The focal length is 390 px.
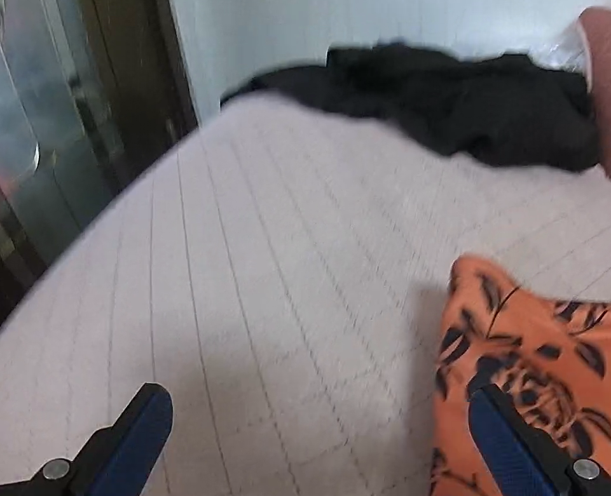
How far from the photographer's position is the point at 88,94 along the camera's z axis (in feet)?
2.111

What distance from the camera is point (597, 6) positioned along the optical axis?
450 mm

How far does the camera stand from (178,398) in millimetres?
221

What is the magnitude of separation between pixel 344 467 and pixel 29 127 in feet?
2.335

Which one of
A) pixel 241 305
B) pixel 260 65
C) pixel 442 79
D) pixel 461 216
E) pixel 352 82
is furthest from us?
pixel 260 65

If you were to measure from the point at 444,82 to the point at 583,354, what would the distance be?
1.087 ft

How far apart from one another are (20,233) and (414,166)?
0.654 metres

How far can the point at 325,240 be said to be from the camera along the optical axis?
0.319m

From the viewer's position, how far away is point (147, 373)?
236 mm

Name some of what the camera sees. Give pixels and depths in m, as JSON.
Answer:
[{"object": "bed", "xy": [255, 288], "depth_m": 0.287}]

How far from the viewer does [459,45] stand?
2.130 feet

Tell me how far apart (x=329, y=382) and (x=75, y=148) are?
2.263ft

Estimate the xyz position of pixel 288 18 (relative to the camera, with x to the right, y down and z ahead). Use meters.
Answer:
(-0.041, -0.515, 0.764)

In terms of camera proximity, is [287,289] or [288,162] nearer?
[287,289]

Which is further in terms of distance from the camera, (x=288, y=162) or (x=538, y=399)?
(x=288, y=162)

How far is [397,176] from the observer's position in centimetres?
37.6

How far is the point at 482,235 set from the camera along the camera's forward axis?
1.002 feet

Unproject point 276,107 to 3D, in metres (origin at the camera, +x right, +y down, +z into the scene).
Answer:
(-0.041, -0.195, 0.514)
